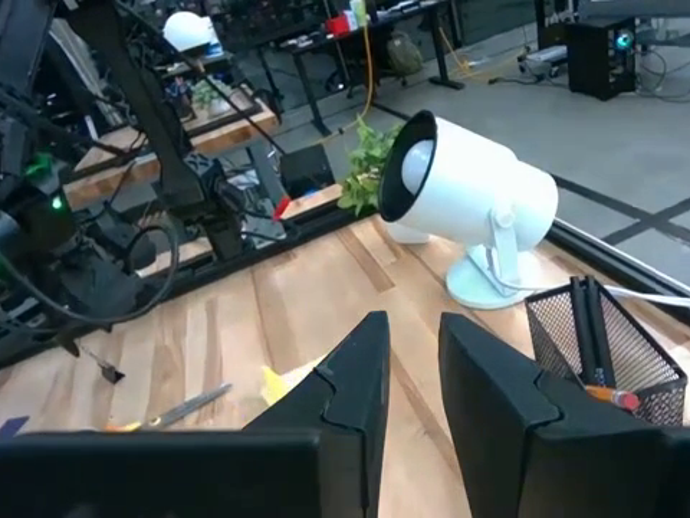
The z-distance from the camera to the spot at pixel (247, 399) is 0.48 m.
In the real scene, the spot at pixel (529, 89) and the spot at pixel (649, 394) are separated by 4.08 m, point to point.
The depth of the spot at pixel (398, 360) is 0.46 m.
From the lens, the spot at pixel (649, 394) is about 0.24 m away.
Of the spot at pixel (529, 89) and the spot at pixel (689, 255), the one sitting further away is the spot at pixel (529, 89).
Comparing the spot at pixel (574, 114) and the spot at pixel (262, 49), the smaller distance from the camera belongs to the spot at pixel (574, 114).
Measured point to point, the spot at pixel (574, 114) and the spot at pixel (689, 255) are 1.78 m apart.
